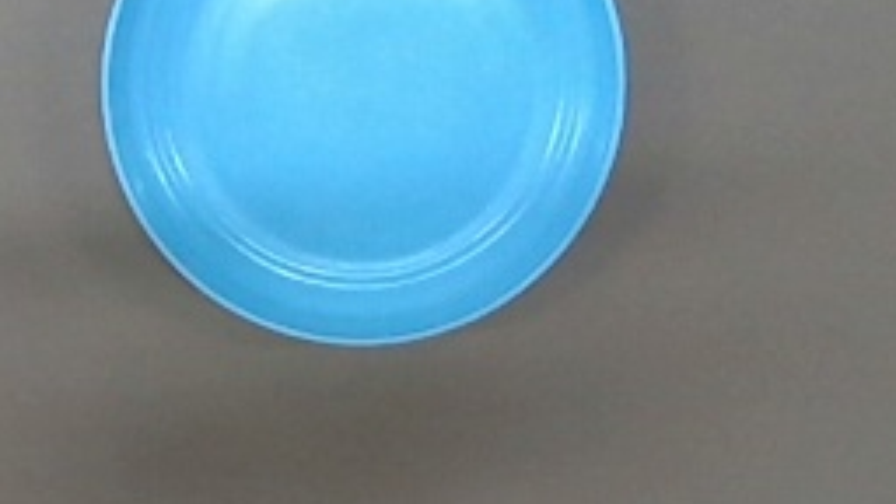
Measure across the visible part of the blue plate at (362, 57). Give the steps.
Actual size ≈ 19.6 cm
Edges: (103, 82), (624, 82)
Apparent size = 624 − 103 = 521 px
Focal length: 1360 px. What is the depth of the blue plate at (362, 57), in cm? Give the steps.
Distance = focal length × actual size / apparent size = 1360 × 19.6 / 521 = 51.2 cm
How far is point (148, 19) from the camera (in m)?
0.512
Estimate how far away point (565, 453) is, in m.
0.571
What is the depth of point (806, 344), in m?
0.558
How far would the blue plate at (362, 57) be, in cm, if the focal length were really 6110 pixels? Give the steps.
Distance = focal length × actual size / apparent size = 6110 × 19.6 / 521 = 229.9 cm
